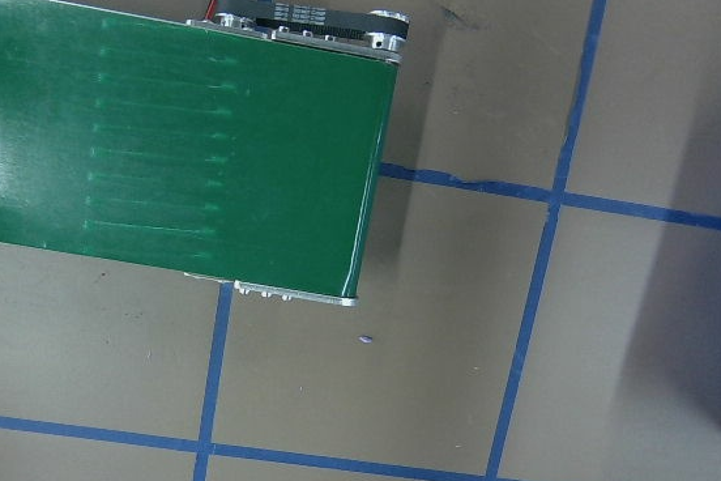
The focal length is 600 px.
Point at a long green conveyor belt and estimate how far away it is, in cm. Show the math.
Location: (58, 126)
Endpoints: (103, 256), (145, 18)
Span in pixels = sqrt((145 - 103)^2 + (256 - 18)^2) = 242 px
True span ≈ 14.6 cm
Depth = focal length * true span / span in pixels = 600 * 14.6 / 242 = 36.2 cm
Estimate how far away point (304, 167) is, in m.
0.378
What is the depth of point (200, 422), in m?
0.483
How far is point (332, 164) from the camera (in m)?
0.379
